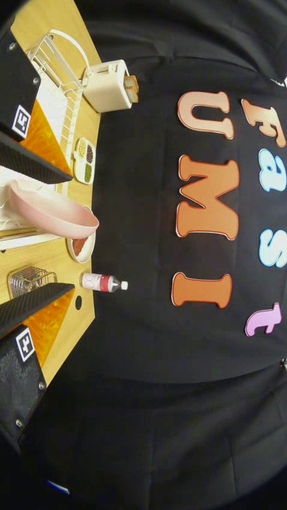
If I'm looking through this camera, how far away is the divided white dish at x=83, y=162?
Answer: 0.560 m.
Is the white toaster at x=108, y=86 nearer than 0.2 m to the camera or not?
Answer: No.
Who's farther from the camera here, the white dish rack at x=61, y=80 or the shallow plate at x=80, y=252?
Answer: The shallow plate.
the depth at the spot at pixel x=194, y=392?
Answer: 0.757 m.
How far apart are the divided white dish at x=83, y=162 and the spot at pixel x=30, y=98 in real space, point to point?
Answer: 0.574 m.
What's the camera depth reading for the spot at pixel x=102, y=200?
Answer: 0.777 m.
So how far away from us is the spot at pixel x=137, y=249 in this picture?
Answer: 0.787 m.
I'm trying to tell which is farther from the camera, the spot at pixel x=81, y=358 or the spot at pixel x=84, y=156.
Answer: The spot at pixel x=81, y=358.
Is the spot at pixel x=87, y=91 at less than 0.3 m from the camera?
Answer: No.
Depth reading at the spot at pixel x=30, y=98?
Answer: 0.055 m.
